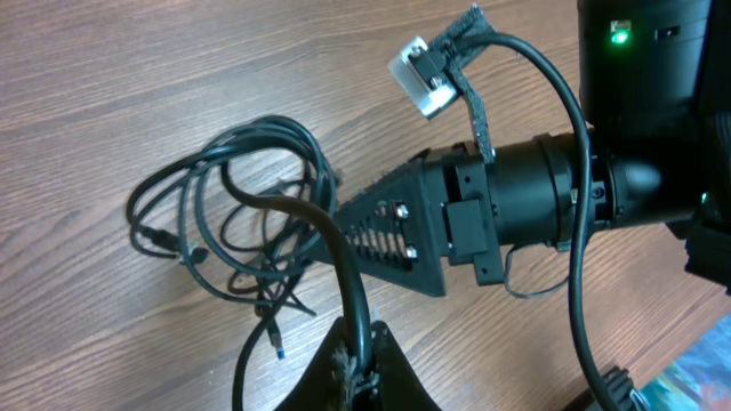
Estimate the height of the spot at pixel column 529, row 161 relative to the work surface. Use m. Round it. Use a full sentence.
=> The spot at pixel column 529, row 161 is 0.28 m above the work surface.
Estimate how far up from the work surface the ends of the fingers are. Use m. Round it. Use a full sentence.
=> The tool tip's height over the work surface is 0.34 m.
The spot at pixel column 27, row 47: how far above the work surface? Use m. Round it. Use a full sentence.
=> Relative to the work surface, the height of the spot at pixel column 27, row 47 is 0.00 m.
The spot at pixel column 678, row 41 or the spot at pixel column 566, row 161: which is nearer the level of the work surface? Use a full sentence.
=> Of the spot at pixel column 678, row 41 and the spot at pixel column 566, row 161, the spot at pixel column 566, row 161 is lower.
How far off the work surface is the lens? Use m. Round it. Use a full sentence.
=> The lens's height over the work surface is 0.43 m.
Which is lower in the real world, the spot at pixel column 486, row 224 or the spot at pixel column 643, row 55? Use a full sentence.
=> Of the spot at pixel column 486, row 224 and the spot at pixel column 643, row 55, the spot at pixel column 486, row 224 is lower.
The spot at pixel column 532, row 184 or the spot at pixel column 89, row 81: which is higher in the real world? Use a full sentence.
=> The one that's higher is the spot at pixel column 532, row 184.
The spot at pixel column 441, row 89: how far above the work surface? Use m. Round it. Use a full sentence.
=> Relative to the work surface, the height of the spot at pixel column 441, row 89 is 0.27 m.
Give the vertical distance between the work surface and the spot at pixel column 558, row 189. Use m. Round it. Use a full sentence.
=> The spot at pixel column 558, row 189 is 0.29 m above the work surface.
